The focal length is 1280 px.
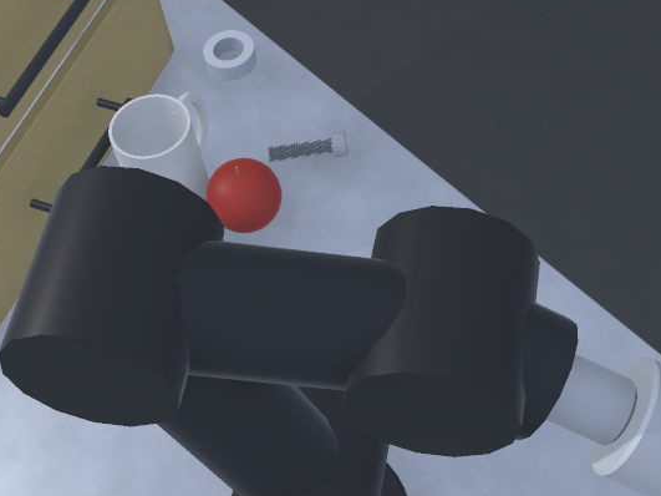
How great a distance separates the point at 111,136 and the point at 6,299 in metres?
0.175

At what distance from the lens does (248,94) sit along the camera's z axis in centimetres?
129.4

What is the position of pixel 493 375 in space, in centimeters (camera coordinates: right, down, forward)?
(9.2, 7.2, 72.7)

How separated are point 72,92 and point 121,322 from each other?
50.8cm

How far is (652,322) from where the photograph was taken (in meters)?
2.084

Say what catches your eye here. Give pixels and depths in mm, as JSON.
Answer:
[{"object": "bolt", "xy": [311, 147], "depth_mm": 1222}, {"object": "mug", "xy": [159, 132], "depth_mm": 1191}]

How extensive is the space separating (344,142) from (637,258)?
1.071 m

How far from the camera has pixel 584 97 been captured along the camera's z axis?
2363 millimetres

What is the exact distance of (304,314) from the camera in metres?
0.736

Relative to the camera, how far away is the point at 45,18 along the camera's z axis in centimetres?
108.2

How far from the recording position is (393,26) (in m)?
2.517

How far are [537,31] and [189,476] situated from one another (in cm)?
161.4

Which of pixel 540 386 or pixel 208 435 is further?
pixel 208 435

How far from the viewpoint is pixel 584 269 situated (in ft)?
7.068

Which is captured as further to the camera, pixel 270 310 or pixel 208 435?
pixel 208 435

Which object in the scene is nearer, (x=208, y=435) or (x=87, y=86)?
(x=208, y=435)

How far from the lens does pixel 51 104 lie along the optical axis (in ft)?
3.698

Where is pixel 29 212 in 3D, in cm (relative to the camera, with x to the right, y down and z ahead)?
(-26.9, -3.2, 114.2)
